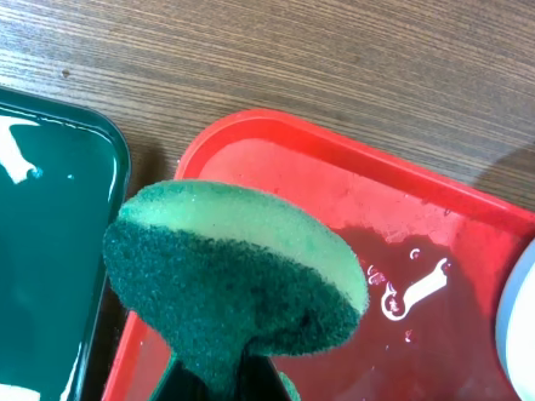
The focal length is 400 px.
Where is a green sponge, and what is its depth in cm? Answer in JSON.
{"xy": [237, 273], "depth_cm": 7.3}
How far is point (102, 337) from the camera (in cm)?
22.7
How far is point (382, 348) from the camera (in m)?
0.259
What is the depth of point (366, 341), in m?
0.256
